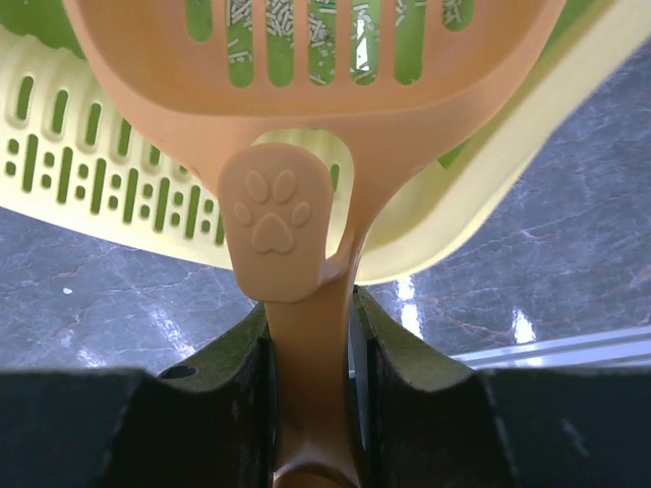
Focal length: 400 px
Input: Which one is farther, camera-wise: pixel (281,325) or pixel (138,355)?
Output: pixel (138,355)
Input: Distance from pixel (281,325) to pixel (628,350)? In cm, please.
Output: 39.1
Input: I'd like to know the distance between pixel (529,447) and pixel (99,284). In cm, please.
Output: 34.2
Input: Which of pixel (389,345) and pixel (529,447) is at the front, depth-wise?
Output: pixel (529,447)
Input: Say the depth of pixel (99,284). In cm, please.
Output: 31.2
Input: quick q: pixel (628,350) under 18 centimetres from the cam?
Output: No.
